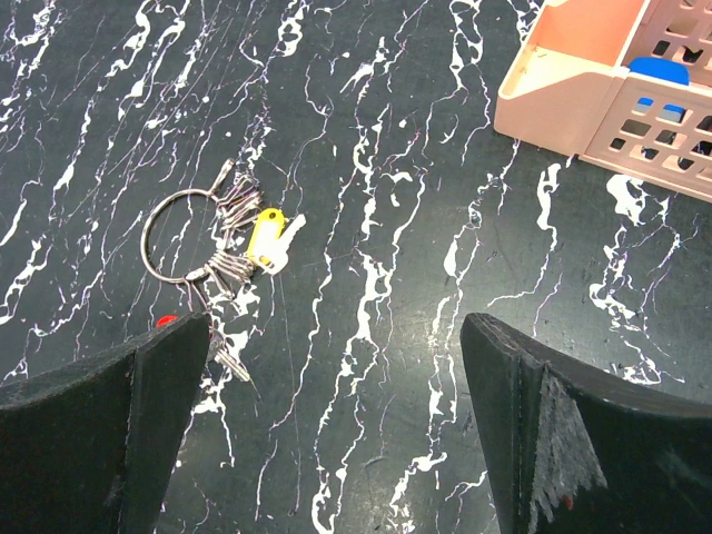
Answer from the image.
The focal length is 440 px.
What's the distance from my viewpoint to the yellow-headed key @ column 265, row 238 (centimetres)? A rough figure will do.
around 35 centimeters
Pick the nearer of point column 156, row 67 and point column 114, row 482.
point column 114, row 482
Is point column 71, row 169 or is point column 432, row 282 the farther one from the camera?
point column 71, row 169
